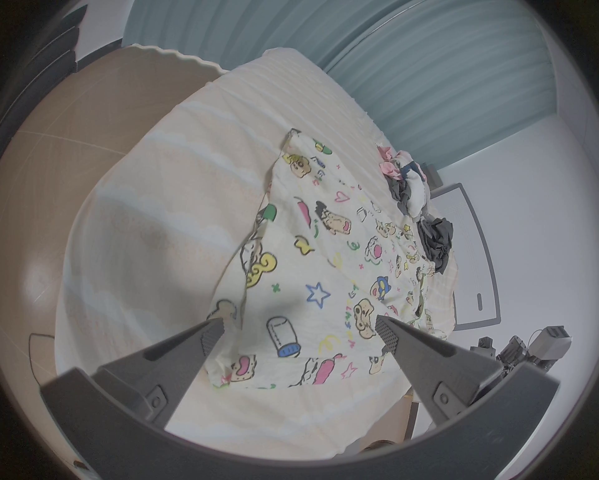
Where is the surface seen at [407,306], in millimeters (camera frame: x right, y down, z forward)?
(236, 147, 298)

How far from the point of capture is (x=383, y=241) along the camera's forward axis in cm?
27.8

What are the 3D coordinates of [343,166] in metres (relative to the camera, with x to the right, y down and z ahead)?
(0.080, -0.134, 0.276)

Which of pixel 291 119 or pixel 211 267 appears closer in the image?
pixel 211 267

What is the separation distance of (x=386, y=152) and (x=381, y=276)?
61.5 centimetres

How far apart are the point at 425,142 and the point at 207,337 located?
209.6 centimetres

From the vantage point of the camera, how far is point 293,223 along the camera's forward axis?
0.543 ft

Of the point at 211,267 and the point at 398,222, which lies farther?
the point at 398,222

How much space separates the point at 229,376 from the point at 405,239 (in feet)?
1.319

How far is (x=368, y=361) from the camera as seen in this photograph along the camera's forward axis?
7.01 inches

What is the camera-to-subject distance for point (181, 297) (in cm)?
9.4

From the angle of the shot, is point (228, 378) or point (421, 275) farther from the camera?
point (421, 275)

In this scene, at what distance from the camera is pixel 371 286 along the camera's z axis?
0.225 m

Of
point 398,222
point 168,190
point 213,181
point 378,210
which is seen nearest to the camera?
point 168,190

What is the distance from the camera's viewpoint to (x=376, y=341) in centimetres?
19.5

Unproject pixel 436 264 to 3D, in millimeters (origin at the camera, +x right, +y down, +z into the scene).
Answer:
(654, 119, 621)

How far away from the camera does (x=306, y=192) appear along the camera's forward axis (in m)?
0.209

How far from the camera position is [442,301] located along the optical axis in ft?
2.223

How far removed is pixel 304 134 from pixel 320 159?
56mm

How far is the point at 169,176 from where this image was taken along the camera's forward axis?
0.112 meters

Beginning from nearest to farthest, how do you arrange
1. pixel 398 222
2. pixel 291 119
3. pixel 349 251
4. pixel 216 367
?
pixel 216 367 < pixel 349 251 < pixel 291 119 < pixel 398 222

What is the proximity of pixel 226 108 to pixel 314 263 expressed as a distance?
0.238m

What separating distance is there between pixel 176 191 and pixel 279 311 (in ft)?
0.443
